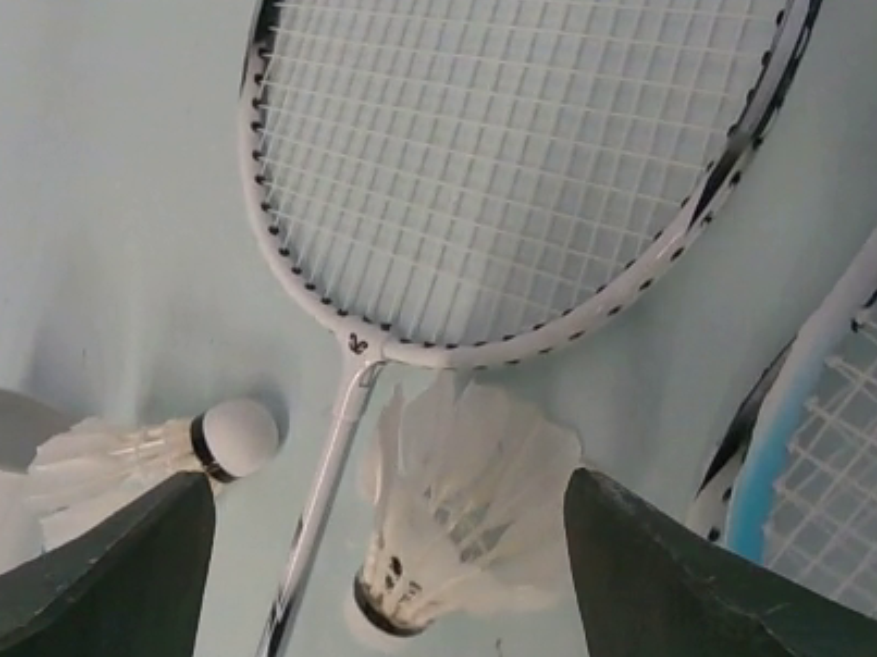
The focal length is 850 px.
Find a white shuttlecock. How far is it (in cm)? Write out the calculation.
Position in the image: (96, 466)
Opposite edges: (27, 499), (267, 409)
Apparent size = sqrt((267 - 27)**2 + (499 - 409)**2) = 256 px
Real size ~ 9.0 cm
Distance = focal length * real size / apparent size = 850 * 9.0 / 256 = 29.9 cm
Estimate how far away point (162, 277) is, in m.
0.353
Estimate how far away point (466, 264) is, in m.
0.257
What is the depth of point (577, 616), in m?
0.232
